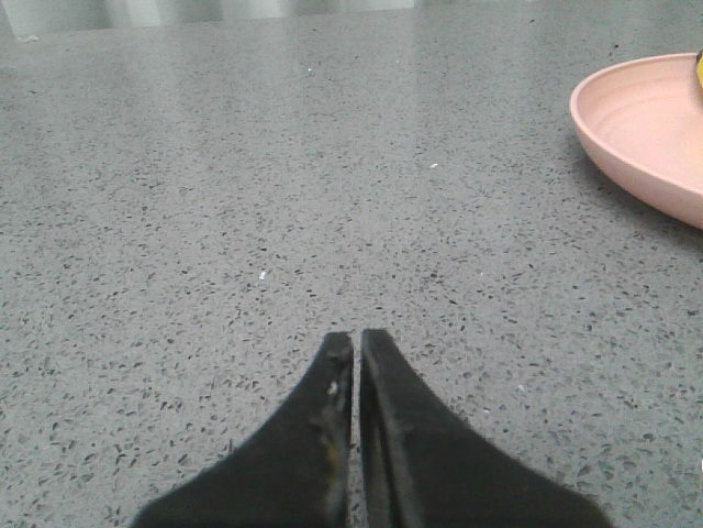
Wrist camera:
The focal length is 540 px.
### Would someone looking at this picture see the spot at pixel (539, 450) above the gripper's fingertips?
No

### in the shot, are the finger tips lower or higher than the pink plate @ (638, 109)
Lower

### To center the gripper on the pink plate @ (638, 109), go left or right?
Right

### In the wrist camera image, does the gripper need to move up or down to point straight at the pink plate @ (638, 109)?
Up

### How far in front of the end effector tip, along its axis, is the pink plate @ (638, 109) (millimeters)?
Approximately 224 mm

